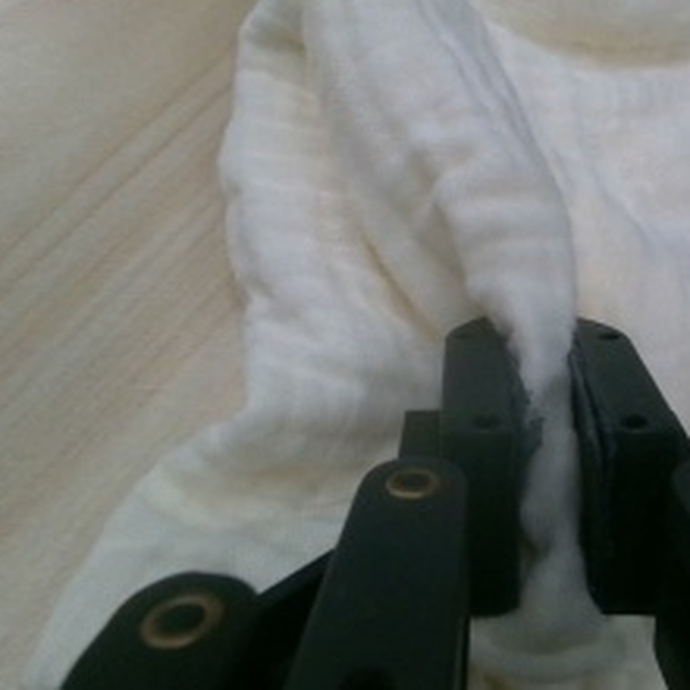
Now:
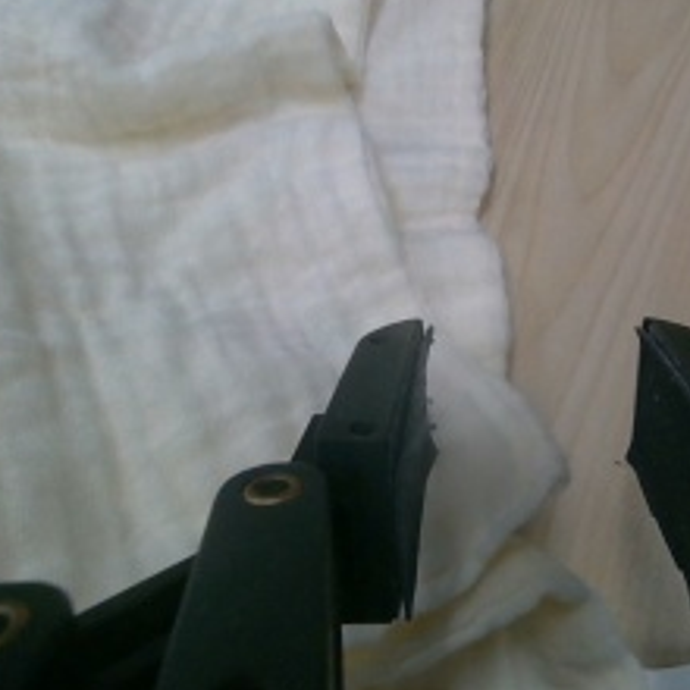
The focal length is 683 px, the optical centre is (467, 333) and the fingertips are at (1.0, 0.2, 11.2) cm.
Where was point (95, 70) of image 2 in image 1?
out of view
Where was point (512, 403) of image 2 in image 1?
out of view
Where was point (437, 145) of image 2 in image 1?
out of view
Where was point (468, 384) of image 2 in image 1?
out of view
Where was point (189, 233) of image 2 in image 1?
[645, 155]
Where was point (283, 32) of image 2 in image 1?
out of view
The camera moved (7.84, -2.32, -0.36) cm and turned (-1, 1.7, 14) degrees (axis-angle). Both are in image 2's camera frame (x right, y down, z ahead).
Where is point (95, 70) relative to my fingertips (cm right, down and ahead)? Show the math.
In image 1: out of view, so can't triangulate
Estimated depth: about 15.5 cm
Right of the camera = (x - centre x) * depth / focal length = (95 - 467) * 15.5 / 683 = -8.4 cm
Down from the camera = (y - centre y) * depth / focal length = (70 - 333) * 15.5 / 683 = -6.0 cm
Offset = (right, down, depth) - fingertips = (-8.4, -6.0, 15.5) - (1.0, 0.2, 11.2) = (-9.4, -6.2, 4.3) cm
Between the fingers? no
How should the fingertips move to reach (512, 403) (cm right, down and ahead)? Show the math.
In image 1: out of view, so can't triangulate
Estimated depth: about 11.0 cm
Right of the camera = (x - centre x) * depth / focal length = (512 - 467) * 11.0 / 683 = 0.7 cm
Down from the camera = (y - centre y) * depth / focal length = (403 - 333) * 11.0 / 683 = 1.1 cm
Offset = (right, down, depth) - fingertips = (0.7, 1.1, 11.0) - (1.0, 0.2, 11.2) = (-0.3, 0.9, -0.2) cm
Between the fingers? yes
